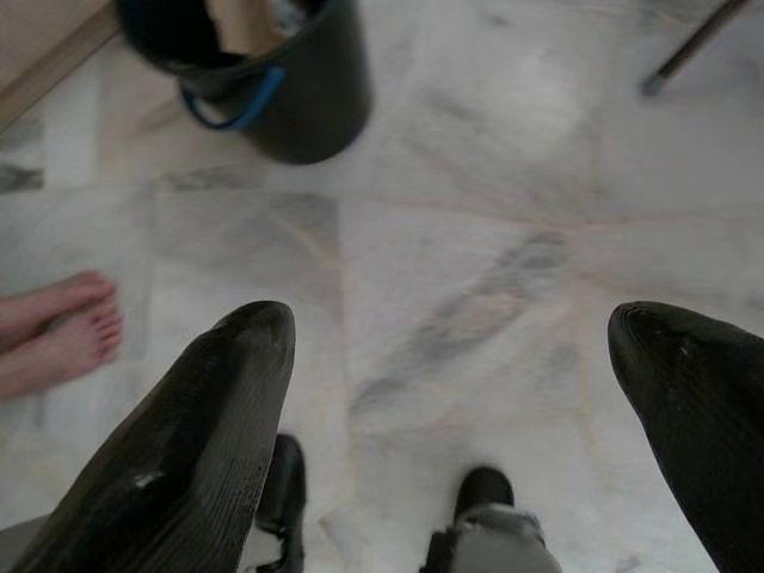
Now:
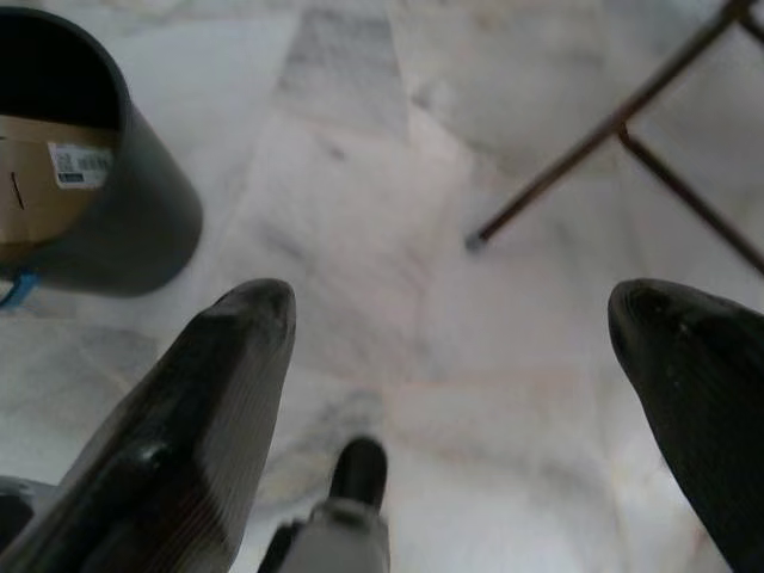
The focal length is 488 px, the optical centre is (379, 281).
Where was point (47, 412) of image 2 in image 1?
[241, 272]
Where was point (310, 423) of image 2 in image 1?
[490, 267]
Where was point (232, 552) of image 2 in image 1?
on the gripper
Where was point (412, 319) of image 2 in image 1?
[587, 164]
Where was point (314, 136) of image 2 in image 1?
[476, 6]
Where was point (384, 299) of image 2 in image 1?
[557, 147]
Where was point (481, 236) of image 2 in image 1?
[655, 80]
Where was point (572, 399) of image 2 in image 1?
out of view
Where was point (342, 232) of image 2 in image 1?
[509, 90]
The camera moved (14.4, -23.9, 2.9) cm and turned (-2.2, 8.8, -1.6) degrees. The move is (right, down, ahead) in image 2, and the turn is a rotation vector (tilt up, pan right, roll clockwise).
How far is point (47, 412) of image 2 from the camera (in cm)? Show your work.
Match in image 1: (241, 272)
Lens distortion: small
Corrected for the turn = (241, 272) rotated by (2.2, -8.8, 1.6) degrees = (156, 247)
Shift in y = 247 − 412 = -165 px
Pixels from centre = 247 − 281 = -34 px
Depth = (focal length × move down − pixels from centre × move ahead) / shift = (488 × (-23.9) − (-34) × 2.9) / (-165) = (-11663.2 − (-98.6)) / (-165) = -11564.6 / (-165) = 70.1 cm
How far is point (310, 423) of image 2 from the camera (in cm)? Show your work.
Match in image 1: (490, 267)
Lens distortion: small
Corrected for the turn = (490, 267) rotated by (2.2, -8.8, 1.6) degrees = (414, 251)
Shift in y = 251 − 423 = -172 px
Pixels from centre = 251 − 281 = -30 px
Depth = (focal length × move down − pixels from centre × move ahead) / shift = (488 × (-23.9) − (-30) × 2.9) / (-172) = (-11663.2 − (-87)) / (-172) = -11576.2 / (-172) = 67.3 cm
